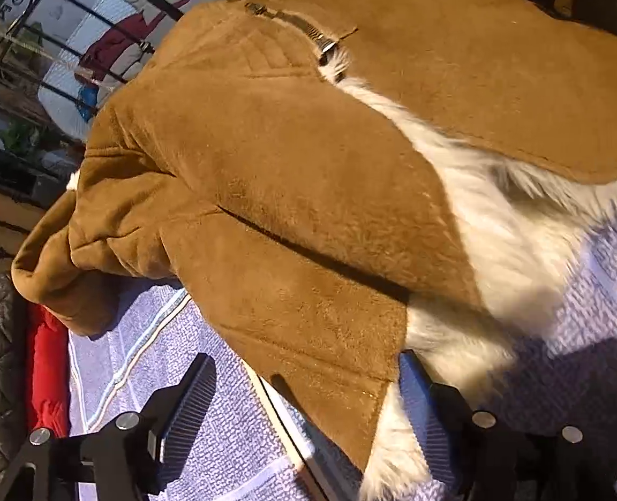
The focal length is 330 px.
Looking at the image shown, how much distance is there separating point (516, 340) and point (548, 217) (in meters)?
0.047

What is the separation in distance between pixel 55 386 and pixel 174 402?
1.475 ft

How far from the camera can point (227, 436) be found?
164 millimetres

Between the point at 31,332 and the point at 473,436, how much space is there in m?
0.538

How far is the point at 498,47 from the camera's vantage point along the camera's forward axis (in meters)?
0.103

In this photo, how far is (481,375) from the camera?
101 millimetres

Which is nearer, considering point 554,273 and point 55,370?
point 554,273

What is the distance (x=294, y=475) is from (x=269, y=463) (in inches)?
0.67

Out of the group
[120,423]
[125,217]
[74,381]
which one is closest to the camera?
[120,423]

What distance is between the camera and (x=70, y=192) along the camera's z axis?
0.362 metres

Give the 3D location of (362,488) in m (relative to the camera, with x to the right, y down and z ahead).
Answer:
(0.023, 0.099, 0.110)

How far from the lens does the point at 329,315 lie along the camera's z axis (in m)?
0.125

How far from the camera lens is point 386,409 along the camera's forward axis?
0.348 ft

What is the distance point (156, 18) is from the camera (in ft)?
3.799

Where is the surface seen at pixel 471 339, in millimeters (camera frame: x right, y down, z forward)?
(58, 30, 103)

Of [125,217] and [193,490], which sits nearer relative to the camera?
[193,490]

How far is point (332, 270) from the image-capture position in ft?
0.427

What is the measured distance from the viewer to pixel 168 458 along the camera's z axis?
63 mm

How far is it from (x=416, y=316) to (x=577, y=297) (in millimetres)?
65

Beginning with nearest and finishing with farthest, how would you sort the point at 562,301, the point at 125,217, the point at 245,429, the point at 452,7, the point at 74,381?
the point at 562,301 < the point at 452,7 < the point at 245,429 < the point at 125,217 < the point at 74,381

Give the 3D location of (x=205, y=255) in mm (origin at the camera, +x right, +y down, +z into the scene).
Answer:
(-57, 2, 177)

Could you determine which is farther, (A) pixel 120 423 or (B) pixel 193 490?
(B) pixel 193 490
